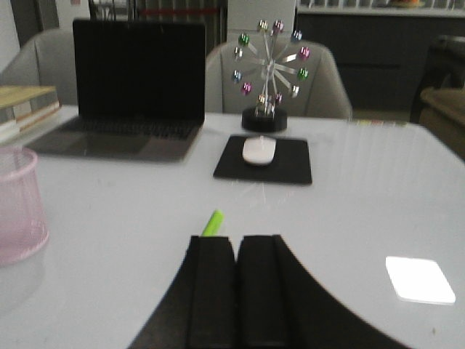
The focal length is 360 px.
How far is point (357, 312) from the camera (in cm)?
34.3
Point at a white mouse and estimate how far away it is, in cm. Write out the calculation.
Location: (259, 149)
Endpoints: (243, 148), (274, 152)
Size in the image = sqrt((274 - 243)**2 + (152 - 148)**2) = 31 px
Real size ~ 5.6 cm
Depth = focal length * real size / size in the image = 360 * 5.6 / 31 = 65.0 cm
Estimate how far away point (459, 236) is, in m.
0.46
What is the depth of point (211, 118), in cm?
87.8
